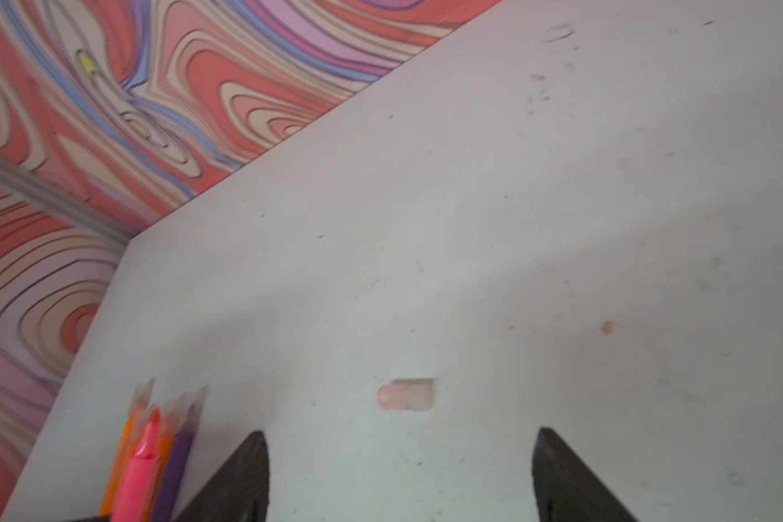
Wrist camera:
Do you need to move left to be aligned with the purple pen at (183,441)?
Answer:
Yes
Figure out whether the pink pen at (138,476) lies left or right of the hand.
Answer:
Looks like left.
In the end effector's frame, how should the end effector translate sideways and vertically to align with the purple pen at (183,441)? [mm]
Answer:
Move the gripper 199 mm left and 246 mm down.
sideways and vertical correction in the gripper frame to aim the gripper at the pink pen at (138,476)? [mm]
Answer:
The sideways and vertical offset from the gripper's axis to the pink pen at (138,476) is 150 mm left and 136 mm down.
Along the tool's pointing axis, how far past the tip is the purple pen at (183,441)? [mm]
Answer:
185 mm forward.
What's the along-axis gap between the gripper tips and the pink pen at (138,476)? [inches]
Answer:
That'd be 3.2 in.
